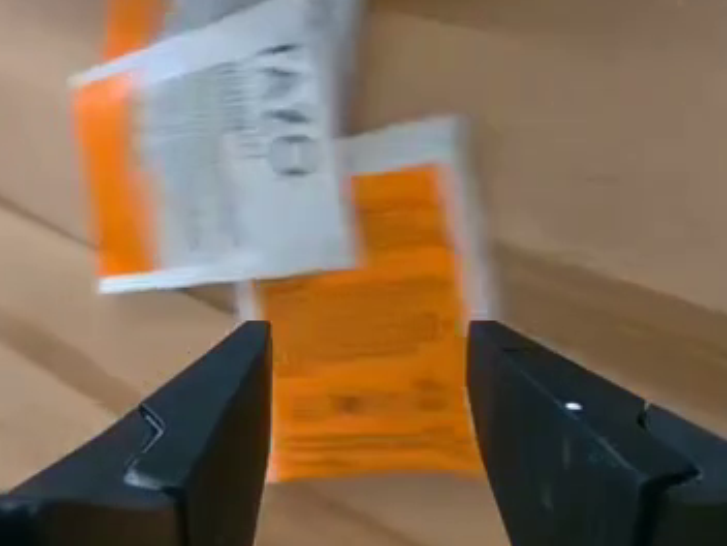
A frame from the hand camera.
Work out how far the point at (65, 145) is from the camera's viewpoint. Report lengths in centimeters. ~20.5 centimeters
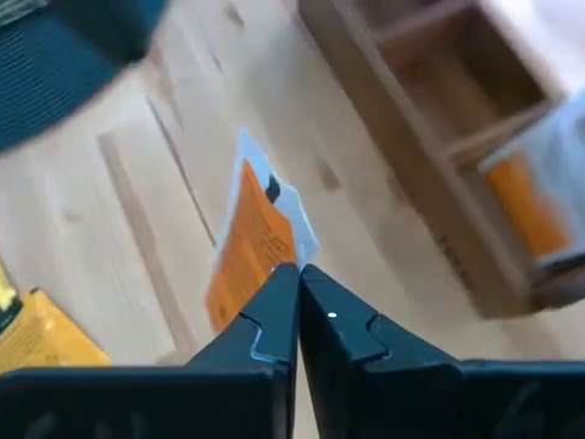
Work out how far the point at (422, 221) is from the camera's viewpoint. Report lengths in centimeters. ~24.2 centimeters
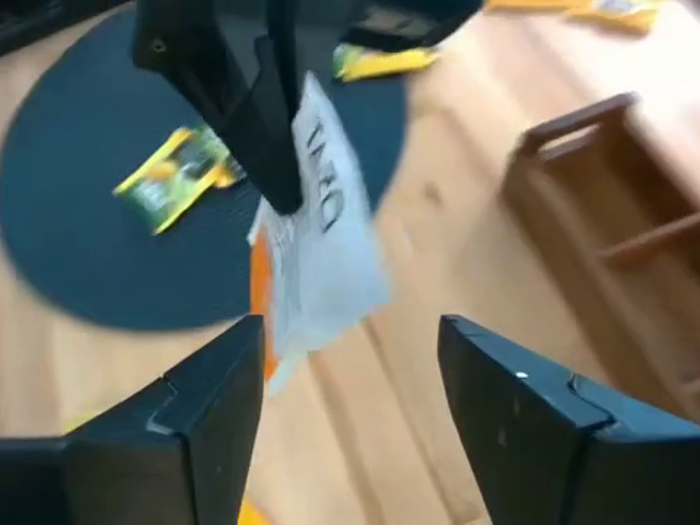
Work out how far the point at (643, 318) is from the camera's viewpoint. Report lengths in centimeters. ~29.5 centimeters
